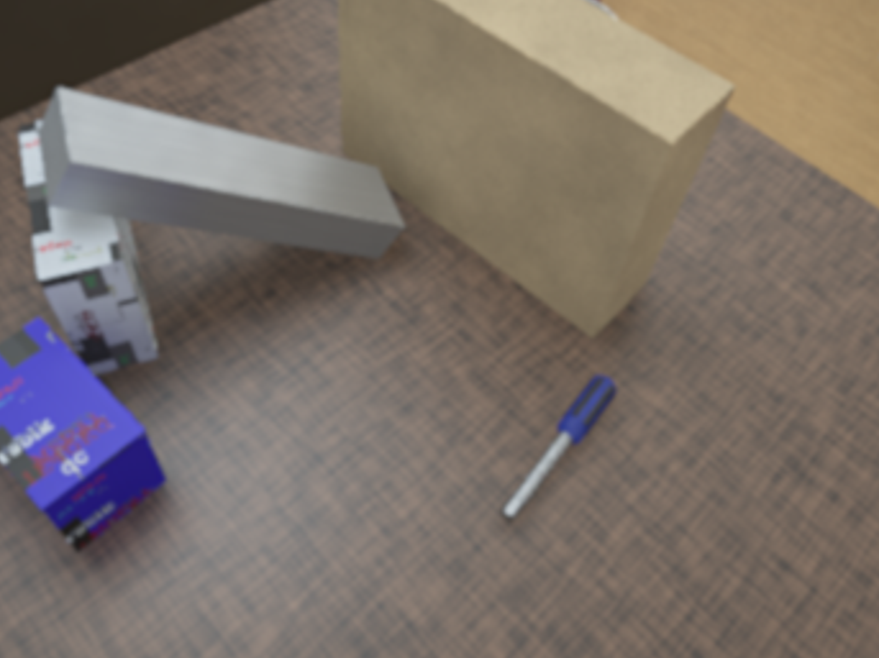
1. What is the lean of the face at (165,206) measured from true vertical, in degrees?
about 0 deg
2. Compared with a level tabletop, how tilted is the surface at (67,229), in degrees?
about 0 deg
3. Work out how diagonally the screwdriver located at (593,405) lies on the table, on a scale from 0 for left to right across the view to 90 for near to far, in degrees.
about 52 deg
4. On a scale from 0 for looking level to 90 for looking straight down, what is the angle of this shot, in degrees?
about 57 deg
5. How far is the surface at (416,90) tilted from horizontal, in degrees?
about 90 deg
